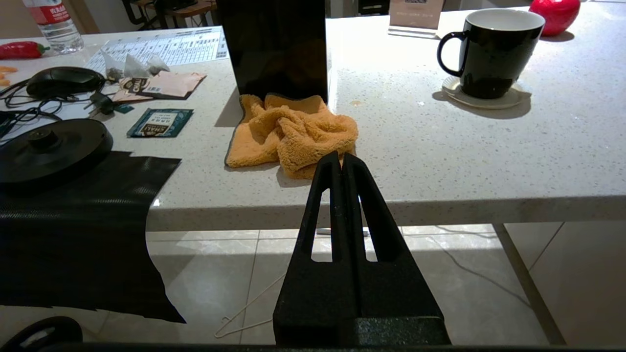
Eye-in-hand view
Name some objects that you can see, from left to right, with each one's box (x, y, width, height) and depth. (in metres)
1. red chili pepper: [0, 42, 49, 18]; 0.693 m
2. plastic water bottle: [22, 0, 62, 54]; 0.662 m
3. black computer mouse: [26, 66, 79, 33]; 0.539 m
4. teal tea packet: [127, 109, 66, 28]; 0.454 m
5. orange cloth: [226, 94, 132, 85]; 0.344 m
6. black mug: [437, 9, 108, 90]; 0.389 m
7. white coaster: [442, 76, 90, 34]; 0.451 m

